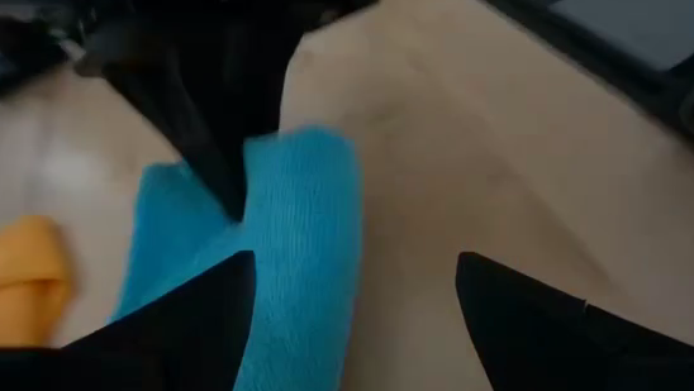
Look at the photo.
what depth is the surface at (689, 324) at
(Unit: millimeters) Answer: ~126 millimeters.
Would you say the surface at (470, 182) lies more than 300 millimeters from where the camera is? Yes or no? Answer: No.
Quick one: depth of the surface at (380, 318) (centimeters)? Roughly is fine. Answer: ~15 centimeters.
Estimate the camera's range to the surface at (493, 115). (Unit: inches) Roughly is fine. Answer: ~8 inches.
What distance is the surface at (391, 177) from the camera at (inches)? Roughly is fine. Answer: ~7 inches.
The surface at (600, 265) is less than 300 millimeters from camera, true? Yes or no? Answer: Yes.
